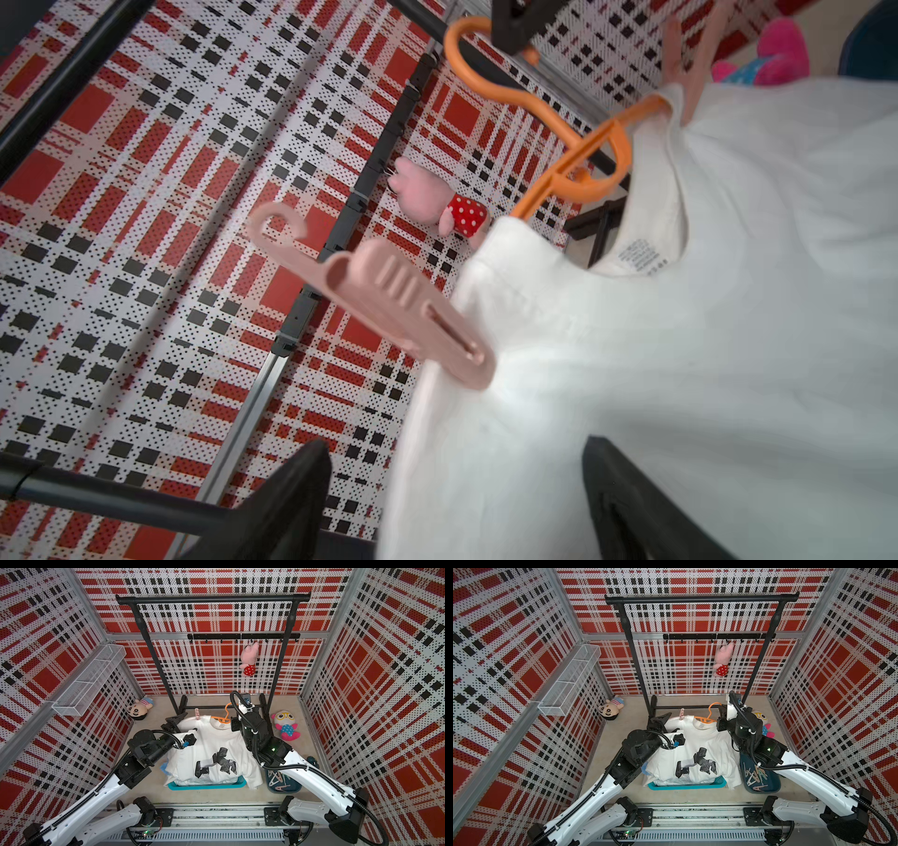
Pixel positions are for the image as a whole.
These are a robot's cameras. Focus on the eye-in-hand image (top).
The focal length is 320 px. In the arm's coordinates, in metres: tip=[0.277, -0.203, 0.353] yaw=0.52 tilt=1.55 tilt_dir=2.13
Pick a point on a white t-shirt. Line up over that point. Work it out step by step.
White t-shirt: at (680, 363)
Going straight down, the gripper lands at: (454, 454)
Gap right in the picture ≈ 0.049 m
Gap up in the picture ≈ 0.031 m
Picture right, in the arm's axes = (cos(yaw), sin(yaw)) = (cos(0.52), sin(0.52)) = (0.868, 0.497)
Picture up, in the arm's axes = (-sin(yaw), cos(yaw)) = (-0.497, 0.868)
Move = gap right × picture right + gap up × picture up = 0.049 × (0.868, 0.497) + 0.031 × (-0.497, 0.868) = (0.027, 0.051) m
Goal = tip + move = (0.277, -0.203) + (0.027, 0.051) = (0.304, -0.152) m
Distance to move = √(0.027² + 0.051²) = 0.058 m
Lined up before moving (within 0.02 m)? 0.058 ≥ 0.02, so no
